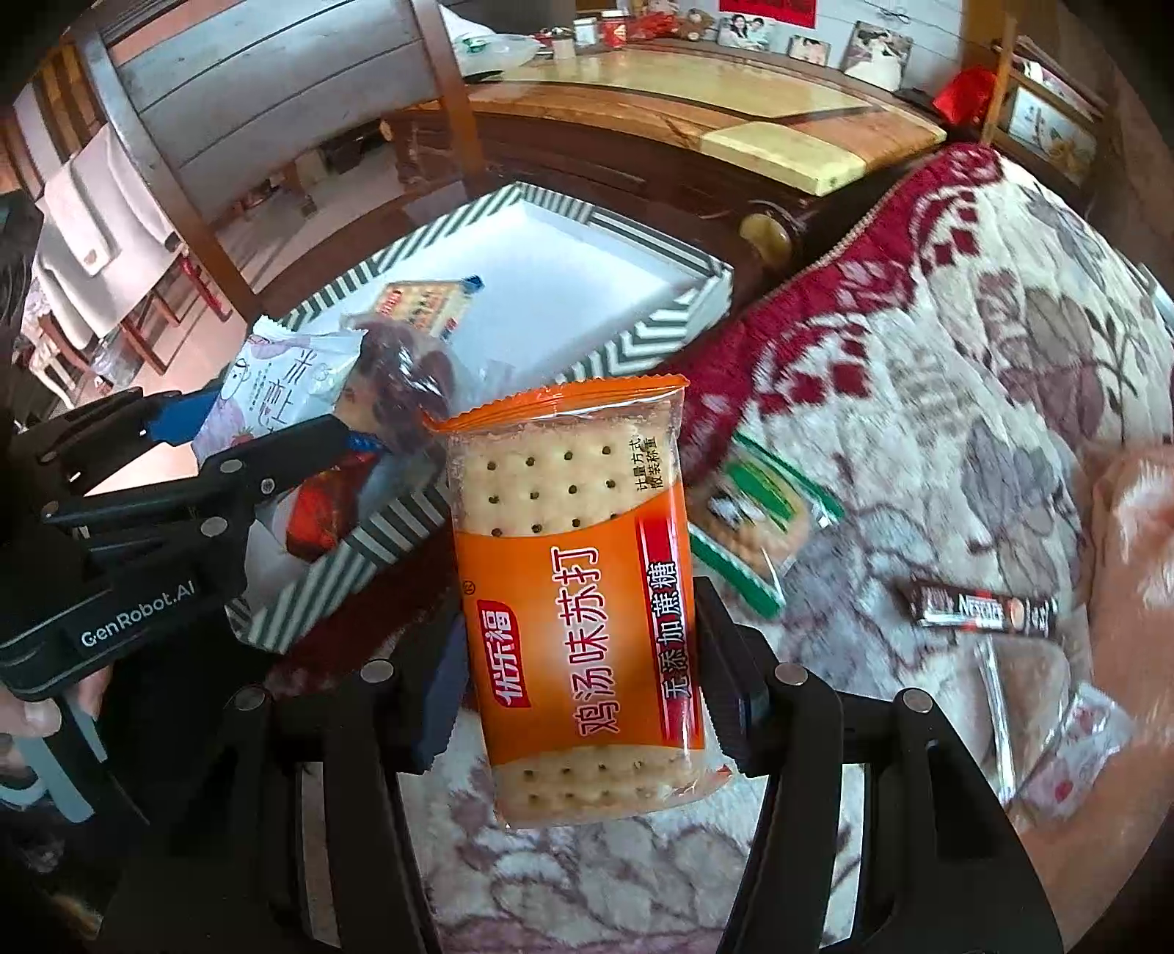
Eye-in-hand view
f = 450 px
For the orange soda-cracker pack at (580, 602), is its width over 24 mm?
yes
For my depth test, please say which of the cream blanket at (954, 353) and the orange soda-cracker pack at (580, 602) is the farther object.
cream blanket
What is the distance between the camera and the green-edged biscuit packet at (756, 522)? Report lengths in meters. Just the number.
0.169
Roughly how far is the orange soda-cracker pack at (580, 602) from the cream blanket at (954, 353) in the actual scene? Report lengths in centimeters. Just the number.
34.3
